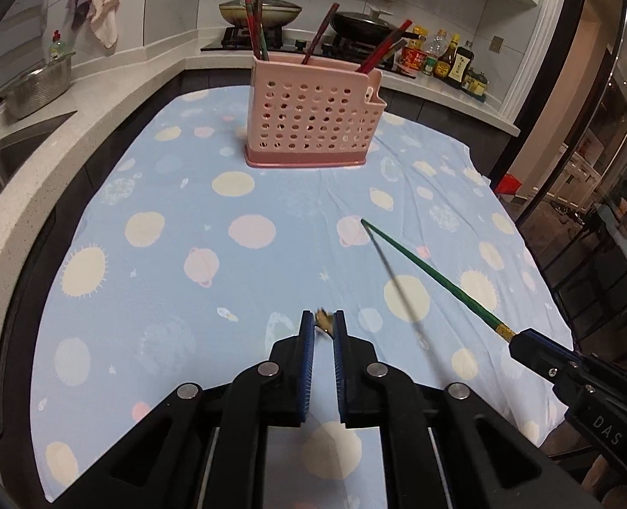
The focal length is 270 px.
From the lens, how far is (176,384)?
0.540 ft

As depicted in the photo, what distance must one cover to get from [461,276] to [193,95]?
610 mm

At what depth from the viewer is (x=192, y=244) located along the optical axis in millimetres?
244

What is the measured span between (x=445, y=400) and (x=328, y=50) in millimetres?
987

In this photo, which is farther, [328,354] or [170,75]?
[170,75]

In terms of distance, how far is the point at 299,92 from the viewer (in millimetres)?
267

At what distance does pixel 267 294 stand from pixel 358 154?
26.2cm

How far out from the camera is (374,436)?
6.51 inches

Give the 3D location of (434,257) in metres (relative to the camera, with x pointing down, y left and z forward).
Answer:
(0.004, -0.145, 0.296)

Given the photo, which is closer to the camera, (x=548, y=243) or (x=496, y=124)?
(x=496, y=124)

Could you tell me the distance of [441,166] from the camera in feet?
1.504

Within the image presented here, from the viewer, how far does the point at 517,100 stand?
76.7 centimetres

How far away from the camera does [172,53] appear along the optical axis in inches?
23.32

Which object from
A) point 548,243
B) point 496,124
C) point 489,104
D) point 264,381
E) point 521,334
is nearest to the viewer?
point 264,381

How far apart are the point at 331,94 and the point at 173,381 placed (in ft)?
1.106

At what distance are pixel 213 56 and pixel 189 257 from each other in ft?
2.240

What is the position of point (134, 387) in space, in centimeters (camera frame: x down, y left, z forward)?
(10.5, 14.0, 15.3)

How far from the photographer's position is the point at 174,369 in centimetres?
17.1

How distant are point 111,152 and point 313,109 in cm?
36.3

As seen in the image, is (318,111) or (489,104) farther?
(489,104)

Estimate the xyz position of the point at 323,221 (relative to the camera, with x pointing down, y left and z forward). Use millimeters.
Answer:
(-37, -12, 296)

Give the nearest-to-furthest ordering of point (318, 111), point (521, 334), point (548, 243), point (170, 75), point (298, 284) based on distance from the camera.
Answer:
point (521, 334) → point (298, 284) → point (318, 111) → point (170, 75) → point (548, 243)

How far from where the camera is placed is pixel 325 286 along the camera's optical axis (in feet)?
0.804
